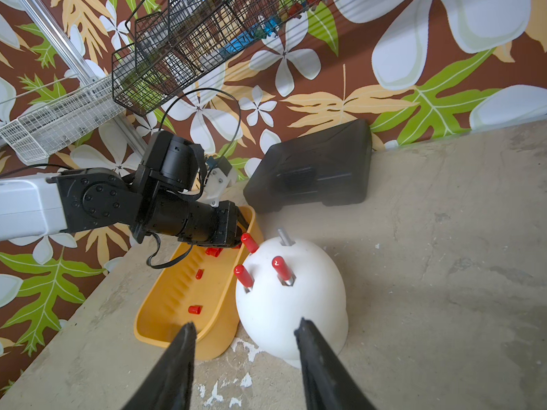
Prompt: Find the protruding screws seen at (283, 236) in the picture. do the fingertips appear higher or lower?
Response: In the picture, the fingertips appear lower than the protruding screws seen at (283, 236).

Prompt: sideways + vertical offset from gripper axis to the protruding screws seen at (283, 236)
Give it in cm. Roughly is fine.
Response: The alignment correction needed for the protruding screws seen at (283, 236) in the tool frame is 4 centimeters to the right and 4 centimeters down.

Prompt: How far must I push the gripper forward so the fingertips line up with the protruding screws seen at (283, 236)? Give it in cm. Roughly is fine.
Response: Ignoring sideways offset, the protruding screws seen at (283, 236) is ahead of the fingertips along the gripper's axis by 13 centimeters.

